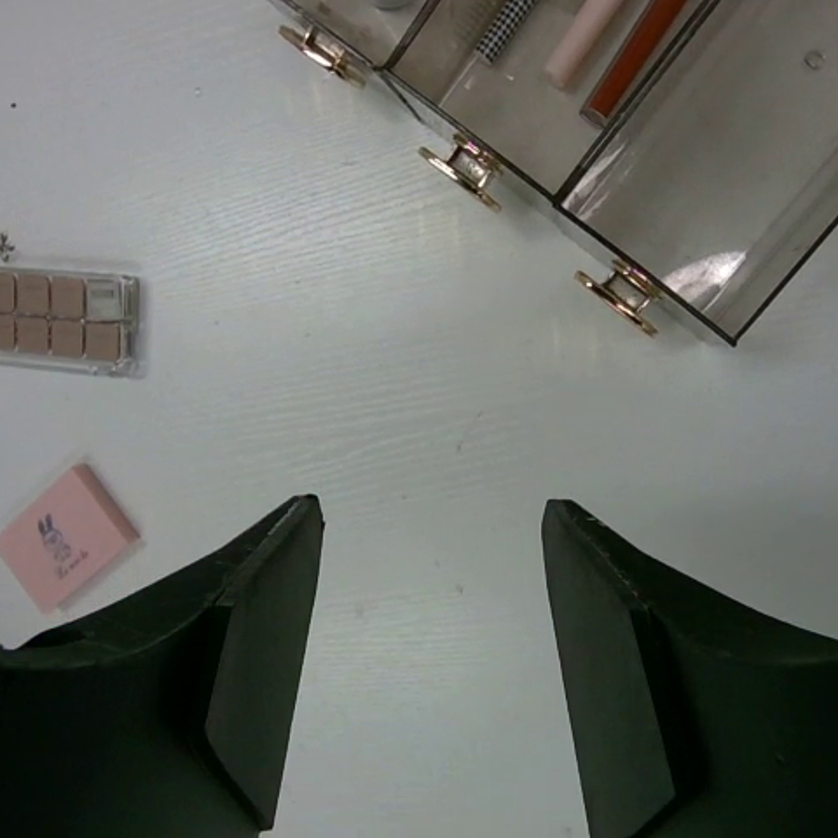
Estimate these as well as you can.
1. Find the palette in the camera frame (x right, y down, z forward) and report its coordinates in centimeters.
(-20.6, -5.1, 35.3)
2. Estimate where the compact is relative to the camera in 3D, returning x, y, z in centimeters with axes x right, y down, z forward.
(-19.5, 6.5, 36.7)
